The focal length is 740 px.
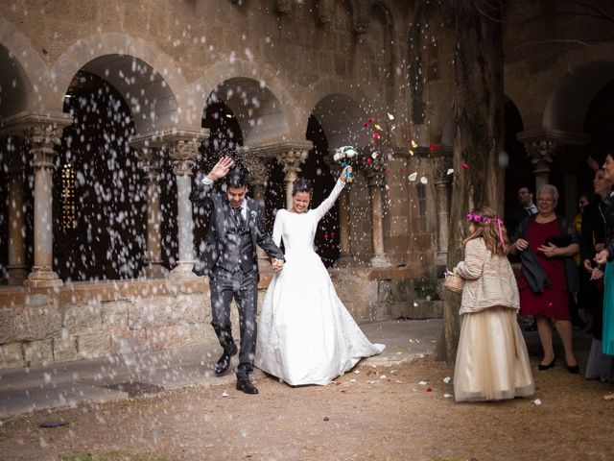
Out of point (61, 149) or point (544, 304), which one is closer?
point (544, 304)

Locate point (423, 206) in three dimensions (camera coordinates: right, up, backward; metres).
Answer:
(1.81, 0.37, -11.55)

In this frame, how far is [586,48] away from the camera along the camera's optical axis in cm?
952

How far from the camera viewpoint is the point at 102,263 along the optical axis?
14109mm

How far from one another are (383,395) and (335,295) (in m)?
1.08

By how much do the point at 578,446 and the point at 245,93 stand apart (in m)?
7.18

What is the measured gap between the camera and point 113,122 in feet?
45.2

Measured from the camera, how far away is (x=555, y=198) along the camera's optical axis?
628 cm

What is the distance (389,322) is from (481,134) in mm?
4393

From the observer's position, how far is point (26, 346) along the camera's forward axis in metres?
7.11

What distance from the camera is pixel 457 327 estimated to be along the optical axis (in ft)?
21.6

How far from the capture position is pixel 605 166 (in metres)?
5.29

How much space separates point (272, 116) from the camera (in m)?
10.1

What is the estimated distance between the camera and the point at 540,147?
33.2 feet

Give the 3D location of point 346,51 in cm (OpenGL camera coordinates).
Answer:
(58, 261, -1084)

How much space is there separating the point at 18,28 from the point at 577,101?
729 centimetres

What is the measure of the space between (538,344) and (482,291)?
2836 millimetres

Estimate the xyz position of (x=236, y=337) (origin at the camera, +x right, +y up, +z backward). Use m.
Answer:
(-0.86, -1.30, -9.02)

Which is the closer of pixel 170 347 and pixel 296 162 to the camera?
pixel 170 347

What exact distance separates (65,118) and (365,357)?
3.96m

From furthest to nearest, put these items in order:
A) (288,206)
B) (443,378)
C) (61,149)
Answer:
1. (61,149)
2. (288,206)
3. (443,378)

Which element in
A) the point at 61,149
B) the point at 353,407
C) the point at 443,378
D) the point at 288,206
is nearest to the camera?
the point at 353,407

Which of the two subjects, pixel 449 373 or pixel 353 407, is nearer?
pixel 353 407
